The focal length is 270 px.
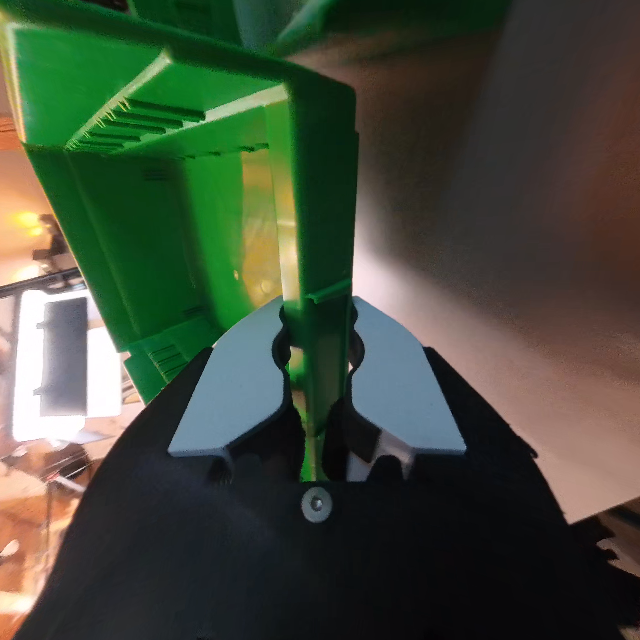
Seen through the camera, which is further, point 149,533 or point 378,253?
point 378,253

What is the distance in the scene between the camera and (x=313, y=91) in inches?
2.97

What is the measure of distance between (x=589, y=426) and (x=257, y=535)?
180 millimetres

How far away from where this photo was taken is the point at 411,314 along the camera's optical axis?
216 mm

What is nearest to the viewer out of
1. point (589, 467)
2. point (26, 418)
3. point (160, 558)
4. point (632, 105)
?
point (160, 558)

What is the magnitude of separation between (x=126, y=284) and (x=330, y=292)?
299 mm

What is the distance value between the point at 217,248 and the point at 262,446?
227 millimetres

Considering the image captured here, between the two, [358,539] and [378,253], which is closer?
[358,539]

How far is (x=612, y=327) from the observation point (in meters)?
0.118

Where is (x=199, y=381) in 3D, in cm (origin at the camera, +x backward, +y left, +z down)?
(-8.0, 3.6, 1.8)

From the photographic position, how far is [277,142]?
0.081m

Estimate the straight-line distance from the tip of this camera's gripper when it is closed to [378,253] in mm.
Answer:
100

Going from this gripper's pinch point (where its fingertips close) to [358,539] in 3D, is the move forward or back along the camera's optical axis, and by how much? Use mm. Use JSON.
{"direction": "back", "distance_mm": 99}

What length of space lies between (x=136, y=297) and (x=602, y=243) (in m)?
0.389

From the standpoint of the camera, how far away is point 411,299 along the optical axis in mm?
209

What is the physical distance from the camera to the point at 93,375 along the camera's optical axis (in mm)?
516

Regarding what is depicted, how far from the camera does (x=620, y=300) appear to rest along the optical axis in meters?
0.112

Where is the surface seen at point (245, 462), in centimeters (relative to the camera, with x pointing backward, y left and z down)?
(-6.0, 1.7, 3.2)

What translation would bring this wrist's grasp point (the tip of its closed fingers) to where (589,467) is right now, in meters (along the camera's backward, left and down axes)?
(-0.004, -0.149, 0.091)

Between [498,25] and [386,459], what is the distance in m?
0.172

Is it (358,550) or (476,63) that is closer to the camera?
(358,550)

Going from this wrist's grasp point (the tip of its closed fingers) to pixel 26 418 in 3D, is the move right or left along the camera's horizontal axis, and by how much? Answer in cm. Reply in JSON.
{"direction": "left", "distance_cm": 49.3}

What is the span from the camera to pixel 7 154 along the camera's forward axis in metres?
4.588

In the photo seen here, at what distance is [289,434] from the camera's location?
0.079 metres

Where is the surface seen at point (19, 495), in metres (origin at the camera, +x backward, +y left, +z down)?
(-3.189, 3.568, 2.088)

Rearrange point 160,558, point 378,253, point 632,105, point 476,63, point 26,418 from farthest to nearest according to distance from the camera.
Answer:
point 26,418, point 378,253, point 476,63, point 632,105, point 160,558

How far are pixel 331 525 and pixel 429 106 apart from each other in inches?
7.46
